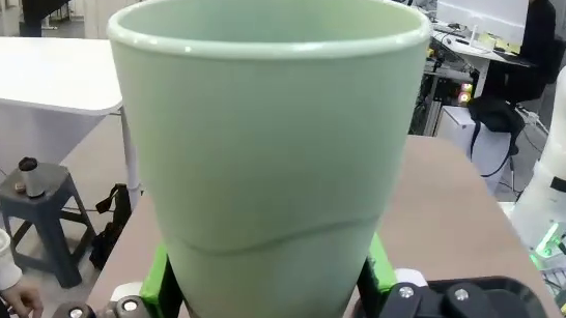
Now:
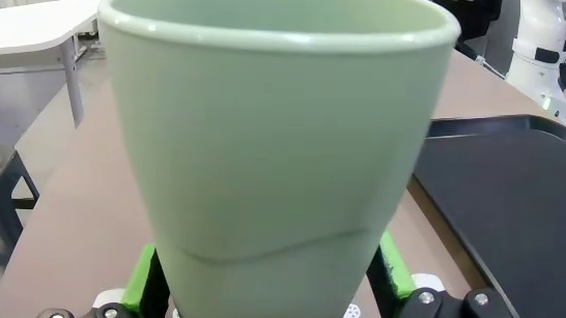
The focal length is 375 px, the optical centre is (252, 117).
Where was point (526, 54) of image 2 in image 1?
[542, 179]
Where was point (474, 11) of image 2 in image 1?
[528, 77]
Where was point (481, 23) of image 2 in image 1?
[535, 90]
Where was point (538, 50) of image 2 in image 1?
[555, 179]
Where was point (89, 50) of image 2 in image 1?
hidden
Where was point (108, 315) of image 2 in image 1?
on the gripper
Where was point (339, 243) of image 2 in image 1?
on the gripper
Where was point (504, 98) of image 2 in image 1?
[492, 245]
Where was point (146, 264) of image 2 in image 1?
on the gripper
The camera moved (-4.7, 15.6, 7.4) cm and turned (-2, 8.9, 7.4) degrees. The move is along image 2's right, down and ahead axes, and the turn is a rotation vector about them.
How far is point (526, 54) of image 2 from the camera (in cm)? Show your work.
Match in image 1: (542, 179)
Lens distortion: too large to triangulate
Depth by eye ≈ 59.1 cm
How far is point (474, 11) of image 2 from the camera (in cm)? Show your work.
Match in image 1: (528, 77)
Lens distortion: too large to triangulate
Depth by eye ≈ 230.4 cm
